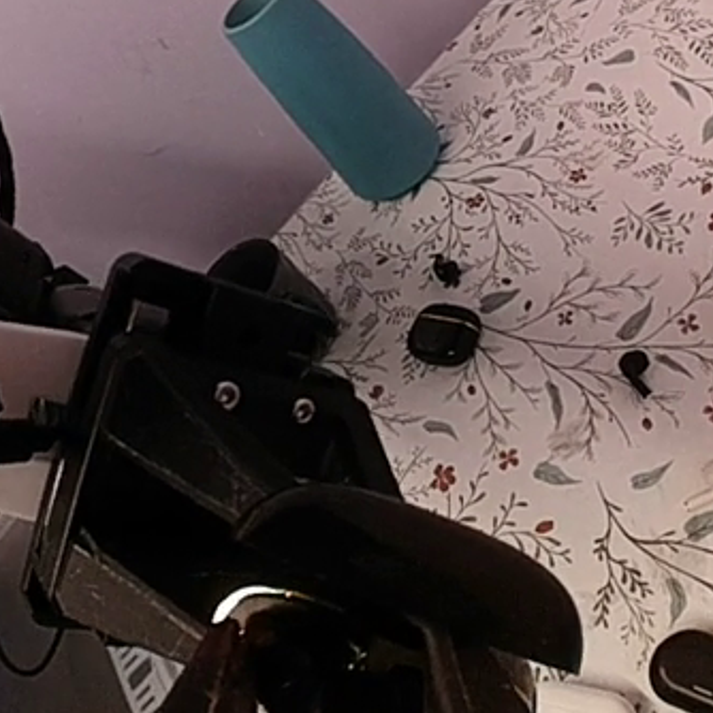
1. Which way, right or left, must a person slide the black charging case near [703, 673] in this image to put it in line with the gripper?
left
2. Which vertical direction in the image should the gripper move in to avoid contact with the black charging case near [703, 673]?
up
